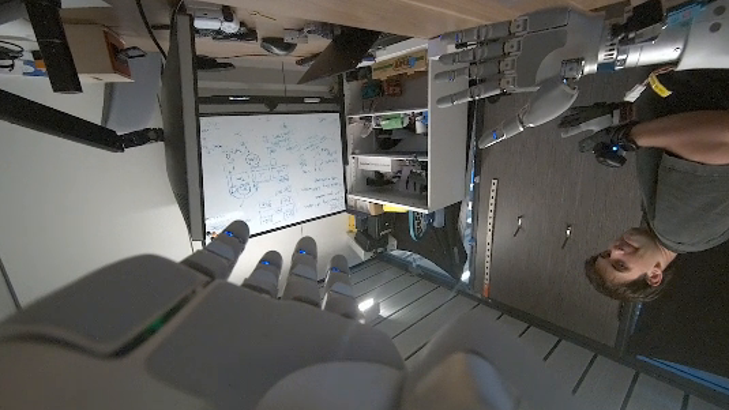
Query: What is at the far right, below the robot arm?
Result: An upside-down person
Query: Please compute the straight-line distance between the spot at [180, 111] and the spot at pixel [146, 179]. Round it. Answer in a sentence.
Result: The distance is about 6 ft.
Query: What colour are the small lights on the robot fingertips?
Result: Blue
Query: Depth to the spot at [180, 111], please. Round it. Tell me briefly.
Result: Looks like 2 ft.
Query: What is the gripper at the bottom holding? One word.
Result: Nothing
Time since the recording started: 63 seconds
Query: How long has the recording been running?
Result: 63 seconds
